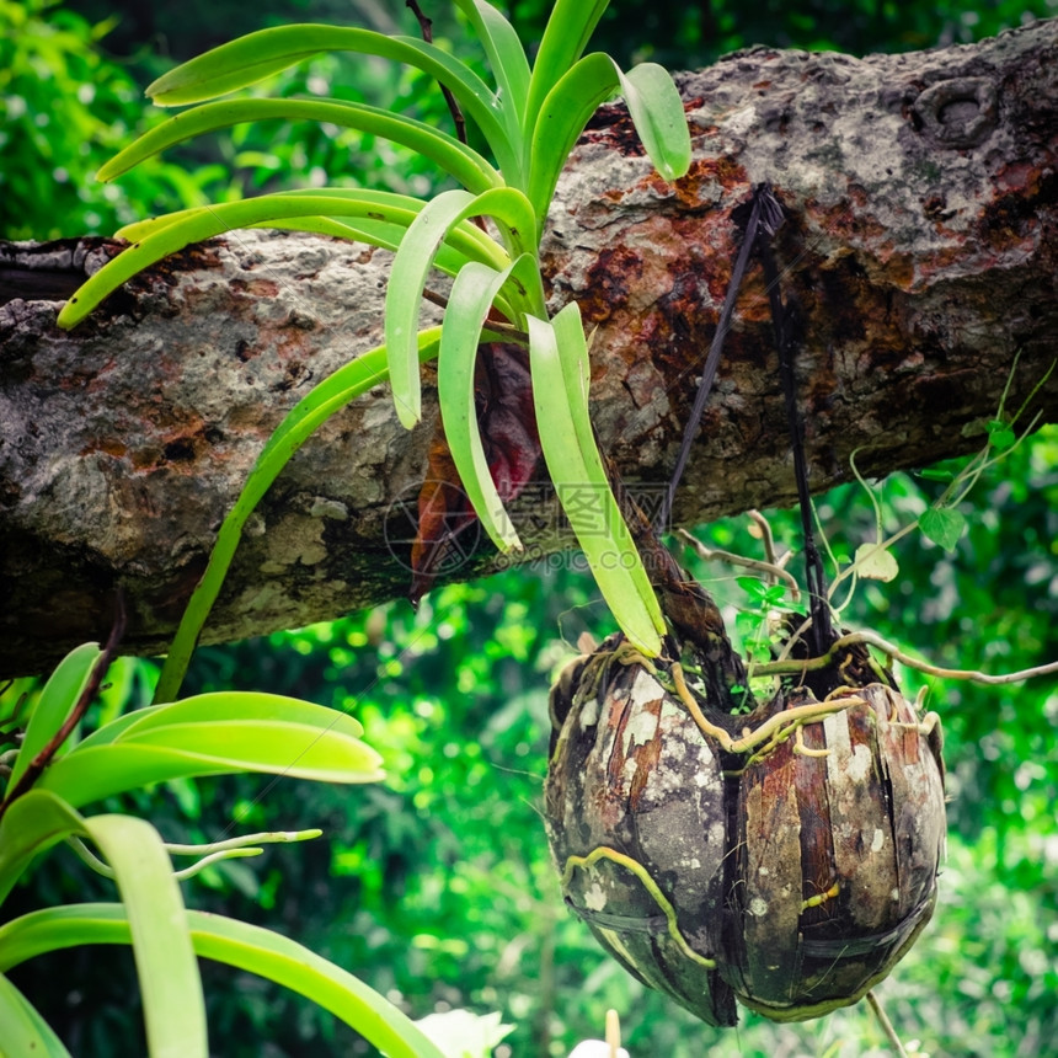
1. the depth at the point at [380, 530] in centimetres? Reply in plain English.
About 71.5 cm.
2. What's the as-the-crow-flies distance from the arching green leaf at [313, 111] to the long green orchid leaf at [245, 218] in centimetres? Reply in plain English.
About 6.3 cm, straight-line.
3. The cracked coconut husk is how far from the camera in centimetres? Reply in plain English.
Approximately 57.9 cm.
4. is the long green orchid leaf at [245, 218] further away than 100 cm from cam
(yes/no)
no
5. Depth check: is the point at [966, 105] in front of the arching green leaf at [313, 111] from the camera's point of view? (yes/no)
no
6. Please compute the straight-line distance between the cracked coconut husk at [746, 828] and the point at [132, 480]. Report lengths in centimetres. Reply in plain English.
Straight line: 37.4 cm.
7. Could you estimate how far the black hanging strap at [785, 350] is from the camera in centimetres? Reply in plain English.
I'd estimate 68.1 cm.
